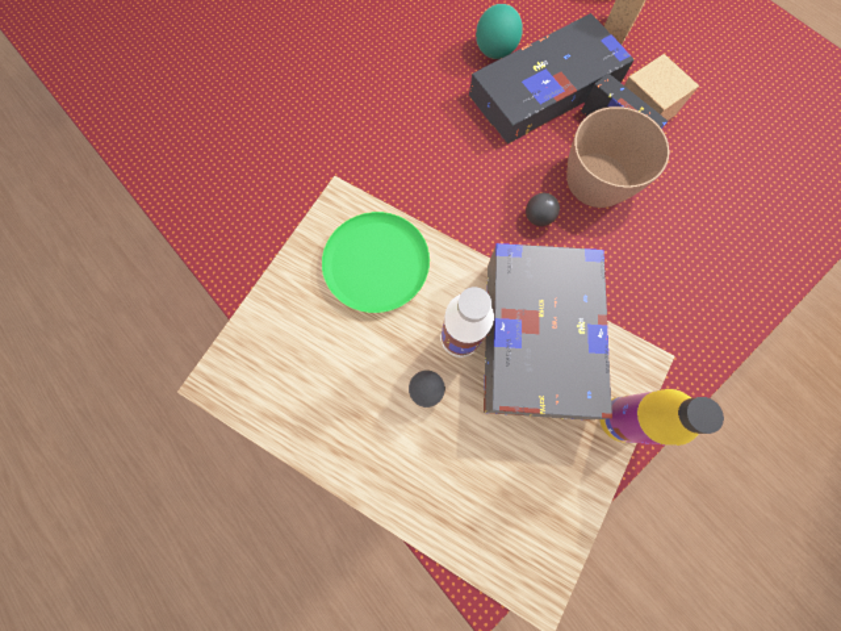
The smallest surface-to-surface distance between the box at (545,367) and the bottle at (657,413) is 1.5cm.
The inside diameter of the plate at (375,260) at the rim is 13.6cm.
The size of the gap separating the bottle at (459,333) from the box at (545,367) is 0.7cm.
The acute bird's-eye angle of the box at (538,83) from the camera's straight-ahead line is 59 degrees.
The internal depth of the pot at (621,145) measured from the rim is 7.1cm.
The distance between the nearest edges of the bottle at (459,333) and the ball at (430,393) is 3.2cm.
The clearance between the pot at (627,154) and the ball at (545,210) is 3.2cm.
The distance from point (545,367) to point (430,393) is 12.8cm.
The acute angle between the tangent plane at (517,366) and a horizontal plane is 0 degrees.
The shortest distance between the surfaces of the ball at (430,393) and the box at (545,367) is 4.8cm.
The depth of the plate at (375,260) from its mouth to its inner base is 1.1cm.
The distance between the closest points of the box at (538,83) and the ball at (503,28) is 1.4cm.
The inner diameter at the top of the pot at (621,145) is 11.0cm.
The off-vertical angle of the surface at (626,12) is 0 degrees.
